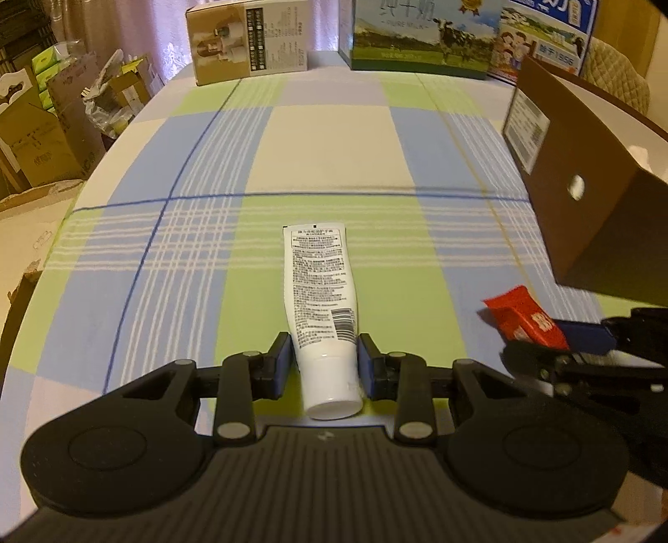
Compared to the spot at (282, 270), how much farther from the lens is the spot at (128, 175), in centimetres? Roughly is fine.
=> 7
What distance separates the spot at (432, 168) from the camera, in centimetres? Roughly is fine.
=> 27
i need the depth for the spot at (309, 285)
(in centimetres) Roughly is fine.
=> 17
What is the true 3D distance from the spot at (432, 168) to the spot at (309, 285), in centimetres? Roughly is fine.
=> 18
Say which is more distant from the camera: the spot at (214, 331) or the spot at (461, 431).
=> spot at (214, 331)
